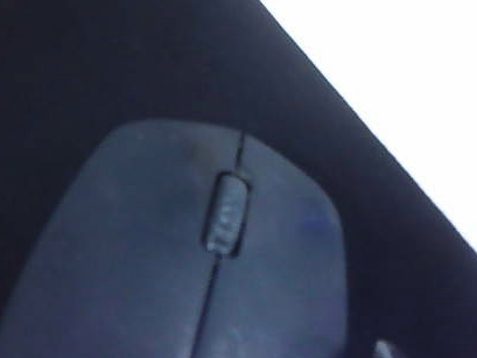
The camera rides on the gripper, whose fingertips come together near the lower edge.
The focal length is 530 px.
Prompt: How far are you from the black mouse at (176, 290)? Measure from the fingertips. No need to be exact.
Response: 1 cm

